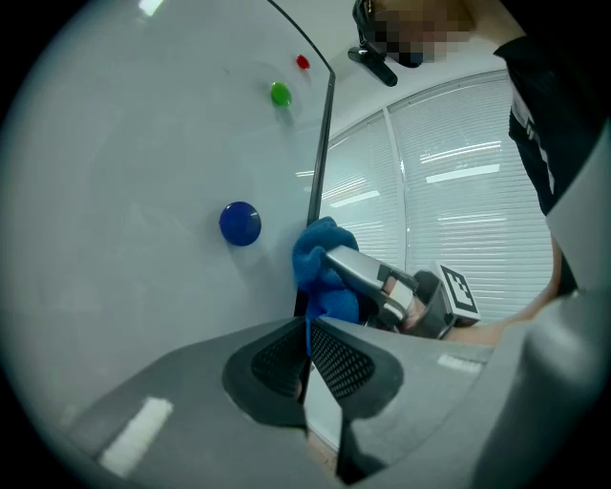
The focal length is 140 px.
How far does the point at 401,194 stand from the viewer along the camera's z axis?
0.59 m

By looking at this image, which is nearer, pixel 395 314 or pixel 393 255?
pixel 395 314

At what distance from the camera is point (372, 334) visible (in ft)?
0.24

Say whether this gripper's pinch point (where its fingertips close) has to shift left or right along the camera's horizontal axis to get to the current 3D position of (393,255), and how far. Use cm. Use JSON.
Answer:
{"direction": "right", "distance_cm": 37.2}

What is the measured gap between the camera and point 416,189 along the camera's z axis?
54.1 cm

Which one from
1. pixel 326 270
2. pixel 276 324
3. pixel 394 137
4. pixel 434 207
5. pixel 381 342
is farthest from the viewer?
pixel 394 137

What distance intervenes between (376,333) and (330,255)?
7.7cm

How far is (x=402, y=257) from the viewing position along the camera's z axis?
0.54 metres

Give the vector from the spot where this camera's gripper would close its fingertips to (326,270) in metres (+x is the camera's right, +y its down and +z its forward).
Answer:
(0.011, -0.029, 0.019)

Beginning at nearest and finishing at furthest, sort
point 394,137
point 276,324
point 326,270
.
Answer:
point 276,324, point 326,270, point 394,137

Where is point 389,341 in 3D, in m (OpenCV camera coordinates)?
(0.044, 0.052, 0.062)

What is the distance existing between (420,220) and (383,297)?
594 millimetres

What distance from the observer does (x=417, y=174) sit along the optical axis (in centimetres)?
54.4

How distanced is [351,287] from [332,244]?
0.147 feet

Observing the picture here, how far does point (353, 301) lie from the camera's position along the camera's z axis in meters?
0.12

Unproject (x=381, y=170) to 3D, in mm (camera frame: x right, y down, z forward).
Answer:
(418, -411, 703)

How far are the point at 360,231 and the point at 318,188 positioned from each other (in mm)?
616

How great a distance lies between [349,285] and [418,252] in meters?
0.55

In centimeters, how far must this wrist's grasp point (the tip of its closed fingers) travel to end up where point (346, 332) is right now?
3.7

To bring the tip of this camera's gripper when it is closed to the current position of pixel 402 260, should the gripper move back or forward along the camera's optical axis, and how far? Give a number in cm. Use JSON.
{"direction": "forward", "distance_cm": 42.7}

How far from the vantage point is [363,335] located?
0.07 m

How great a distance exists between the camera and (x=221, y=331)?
0.304ft

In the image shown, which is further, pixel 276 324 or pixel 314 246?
pixel 314 246

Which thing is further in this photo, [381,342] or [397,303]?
[397,303]

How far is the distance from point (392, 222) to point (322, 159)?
0.56 m

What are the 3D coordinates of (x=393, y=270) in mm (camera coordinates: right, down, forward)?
(79, 24, 118)

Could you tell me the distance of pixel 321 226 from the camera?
14.2 centimetres
